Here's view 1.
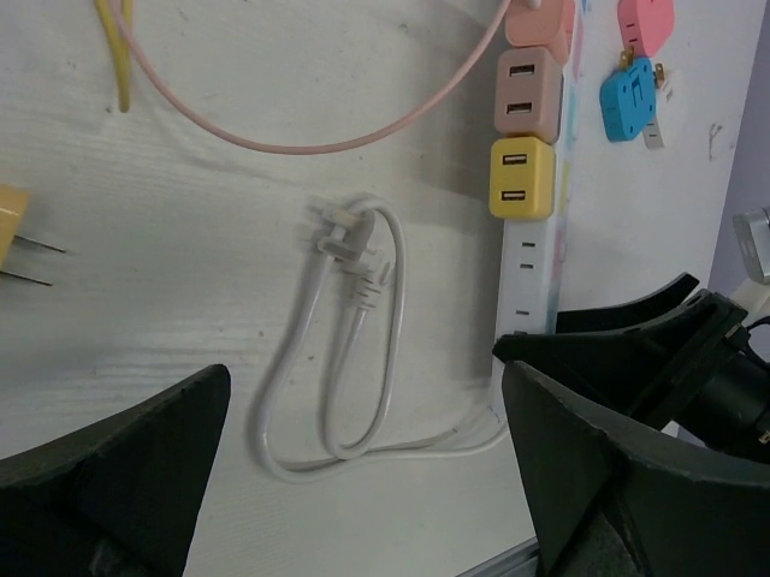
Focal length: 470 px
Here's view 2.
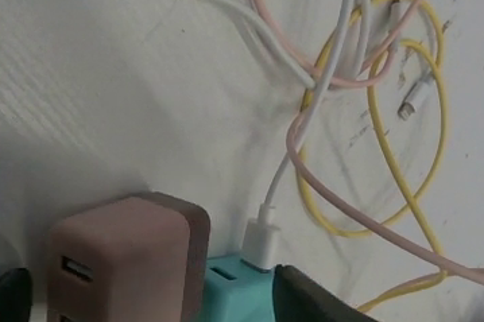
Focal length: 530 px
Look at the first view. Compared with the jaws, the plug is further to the right in the image.
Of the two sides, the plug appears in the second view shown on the left.
